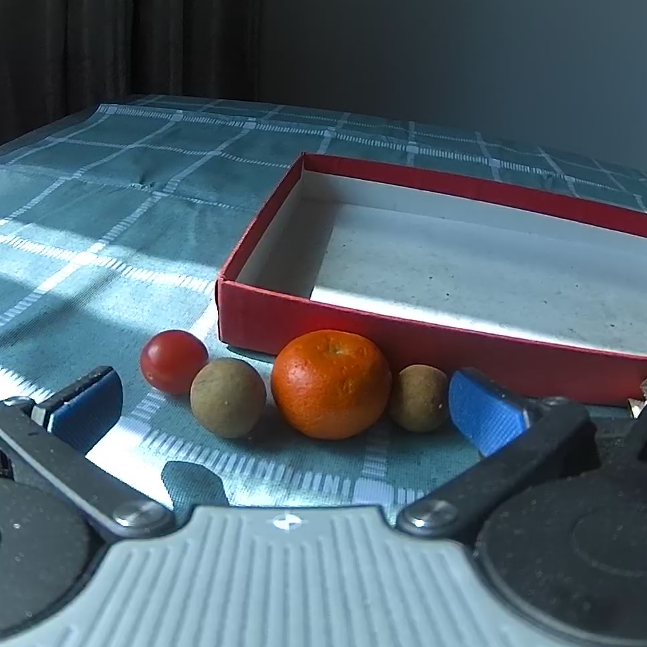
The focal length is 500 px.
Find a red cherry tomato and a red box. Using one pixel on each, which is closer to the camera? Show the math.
Red cherry tomato: at (171, 361), depth ~ 18.4 cm
Red box: at (572, 297), depth ~ 27.1 cm
Compare the depths: 18.4 < 27.1
Closer to the camera: red cherry tomato
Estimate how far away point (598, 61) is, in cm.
93.0
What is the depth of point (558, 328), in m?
0.242
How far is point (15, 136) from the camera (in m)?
0.808
